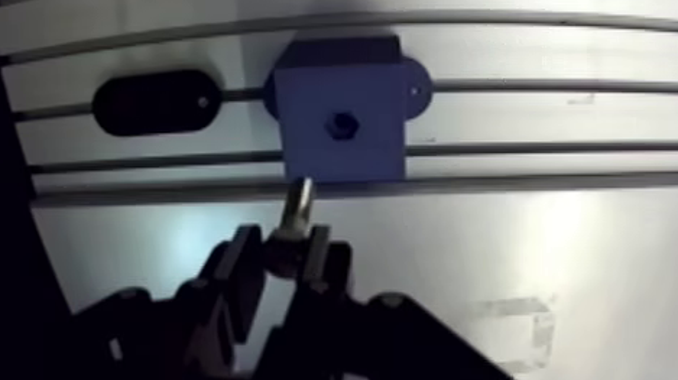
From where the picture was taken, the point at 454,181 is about 41.6 cm away.
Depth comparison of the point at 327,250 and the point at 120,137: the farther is the point at 120,137.
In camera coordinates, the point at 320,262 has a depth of 15.0 cm.
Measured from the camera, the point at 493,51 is 36.6 cm away.
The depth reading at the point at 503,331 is 47.5 cm.
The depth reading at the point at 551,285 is 44.6 cm.
